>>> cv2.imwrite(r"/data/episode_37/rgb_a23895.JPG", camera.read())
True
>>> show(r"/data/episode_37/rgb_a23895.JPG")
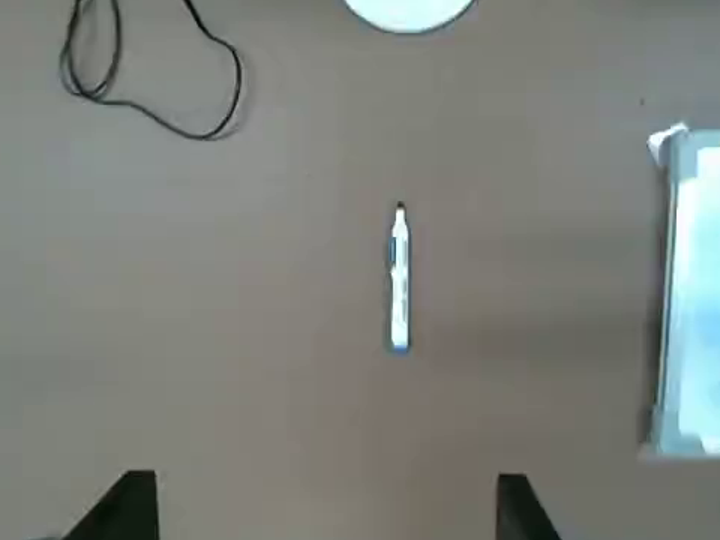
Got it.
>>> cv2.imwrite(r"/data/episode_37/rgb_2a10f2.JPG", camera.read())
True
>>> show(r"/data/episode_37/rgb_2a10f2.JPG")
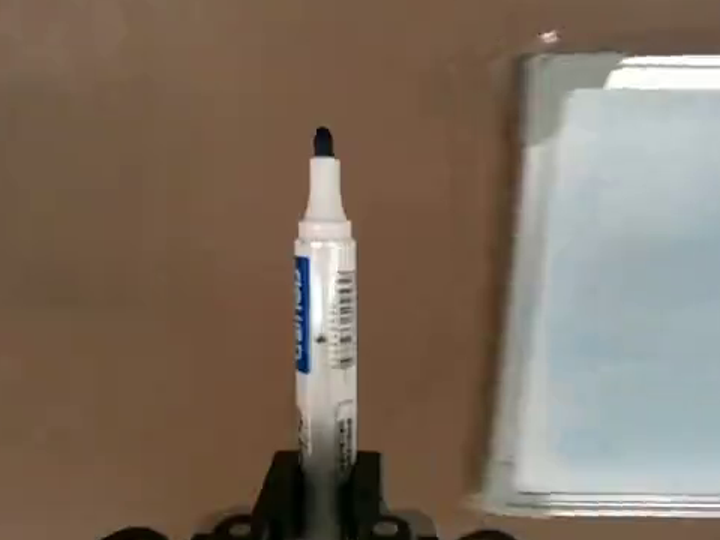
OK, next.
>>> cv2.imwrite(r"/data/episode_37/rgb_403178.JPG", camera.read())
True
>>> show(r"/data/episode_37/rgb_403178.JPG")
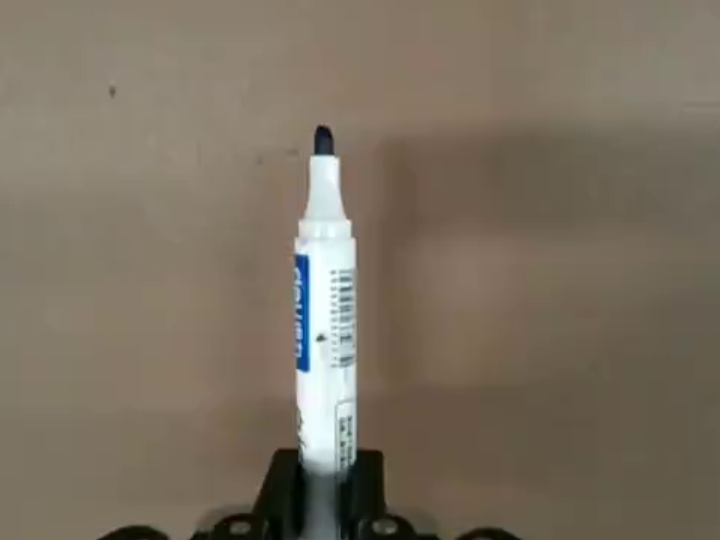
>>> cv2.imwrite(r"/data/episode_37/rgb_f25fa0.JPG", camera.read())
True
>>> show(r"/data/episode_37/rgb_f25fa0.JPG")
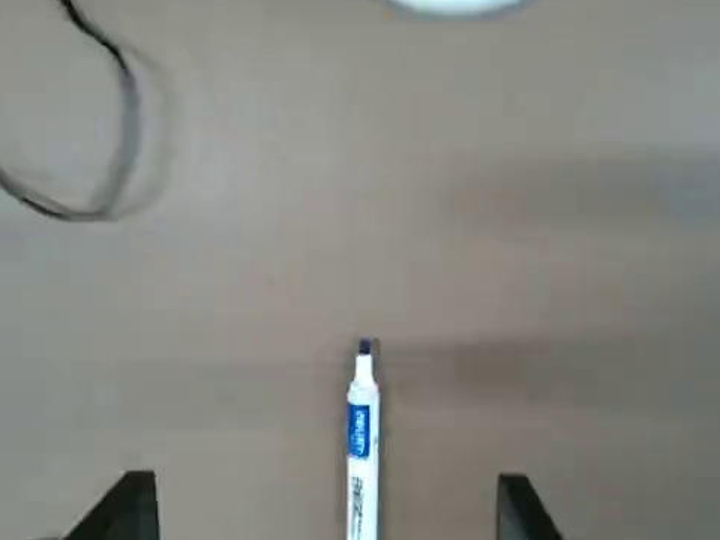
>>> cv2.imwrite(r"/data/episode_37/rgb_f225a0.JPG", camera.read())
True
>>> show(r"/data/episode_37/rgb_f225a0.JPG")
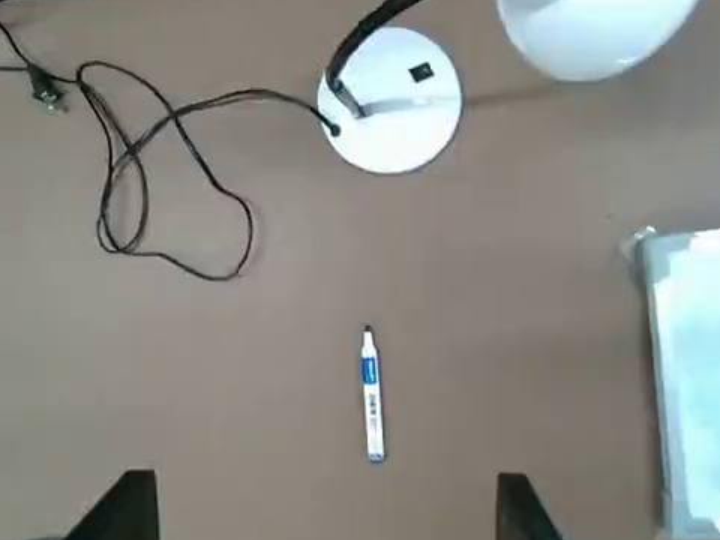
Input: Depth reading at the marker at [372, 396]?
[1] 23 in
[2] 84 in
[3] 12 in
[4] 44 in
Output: 1
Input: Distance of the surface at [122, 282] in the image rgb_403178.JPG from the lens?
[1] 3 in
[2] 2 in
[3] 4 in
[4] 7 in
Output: 4
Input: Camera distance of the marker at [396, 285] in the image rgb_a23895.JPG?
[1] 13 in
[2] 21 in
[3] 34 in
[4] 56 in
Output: 2
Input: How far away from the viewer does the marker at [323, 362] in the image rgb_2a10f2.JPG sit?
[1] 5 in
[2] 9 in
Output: 1
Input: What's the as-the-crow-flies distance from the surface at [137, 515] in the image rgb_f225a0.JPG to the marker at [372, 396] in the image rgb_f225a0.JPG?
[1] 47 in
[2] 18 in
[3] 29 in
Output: 2
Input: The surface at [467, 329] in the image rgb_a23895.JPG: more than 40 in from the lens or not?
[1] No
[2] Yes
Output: 1
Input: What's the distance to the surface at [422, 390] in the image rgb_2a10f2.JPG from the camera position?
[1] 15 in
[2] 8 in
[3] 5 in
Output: 1
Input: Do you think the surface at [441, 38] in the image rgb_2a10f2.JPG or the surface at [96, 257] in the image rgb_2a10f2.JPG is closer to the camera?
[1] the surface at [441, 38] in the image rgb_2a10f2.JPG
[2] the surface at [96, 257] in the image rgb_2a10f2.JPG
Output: 1
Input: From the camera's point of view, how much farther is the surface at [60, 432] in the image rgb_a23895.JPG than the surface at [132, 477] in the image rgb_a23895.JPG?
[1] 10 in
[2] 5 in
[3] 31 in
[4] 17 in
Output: 4
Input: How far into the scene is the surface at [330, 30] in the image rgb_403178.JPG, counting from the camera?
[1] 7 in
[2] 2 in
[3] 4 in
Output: 1
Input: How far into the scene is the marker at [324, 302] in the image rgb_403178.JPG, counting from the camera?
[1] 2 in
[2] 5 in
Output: 2
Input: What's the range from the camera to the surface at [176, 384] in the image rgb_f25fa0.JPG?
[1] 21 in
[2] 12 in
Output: 2
